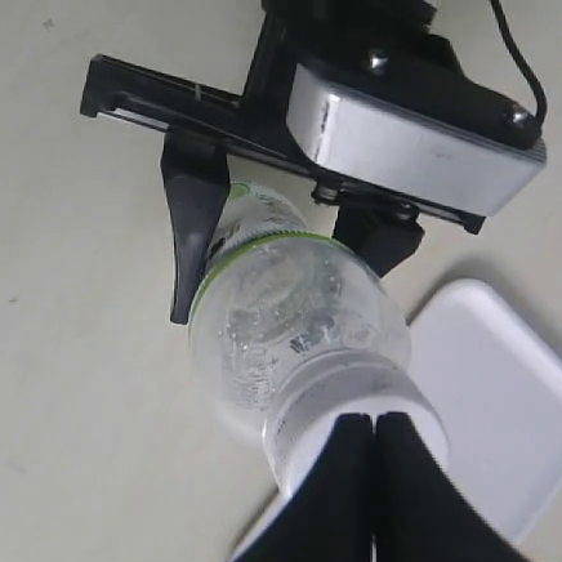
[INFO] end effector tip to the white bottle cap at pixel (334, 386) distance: 1.0 inches
